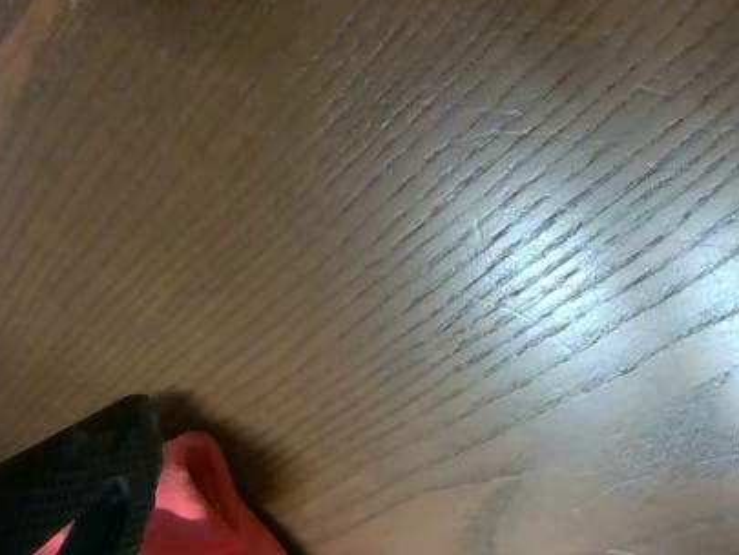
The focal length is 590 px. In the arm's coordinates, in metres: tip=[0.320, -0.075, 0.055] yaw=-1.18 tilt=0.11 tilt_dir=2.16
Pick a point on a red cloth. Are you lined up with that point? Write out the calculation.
Red cloth: at (203, 524)
Going straight down, the gripper lands at: (476, 246)
Offset right in the image ≈ -0.096 m
Offset up in the image ≈ -0.118 m
Image right, in the arm's axes = (cos(yaw), sin(yaw)) = (cos(-1.18), sin(-1.18)) = (0.381, -0.925)
Image up, in the arm's axes = (-sin(yaw), cos(yaw)) = (0.925, 0.381)
Move = offset right · image right + offset up · image up = -0.096 · (0.381, -0.925) + (-0.118) · (0.925, 0.381) = (-0.146, 0.044) m
New position = tip + move = (0.320, -0.075) + (-0.146, 0.044) = (0.174, -0.031) m
Distance to move = √((-0.146)² + 0.044²) = 0.152 m
Lined up (within 0.02 m)? 0.152 ≥ 0.02, so no
